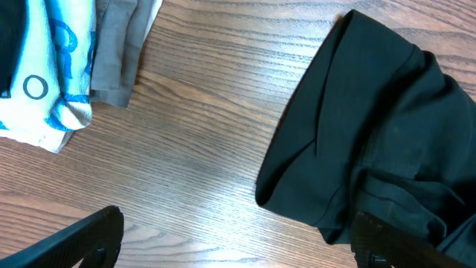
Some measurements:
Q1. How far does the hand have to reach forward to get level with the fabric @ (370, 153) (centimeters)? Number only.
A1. 13.3

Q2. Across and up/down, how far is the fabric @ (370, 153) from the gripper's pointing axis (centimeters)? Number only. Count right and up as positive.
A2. 12.9, -4.8

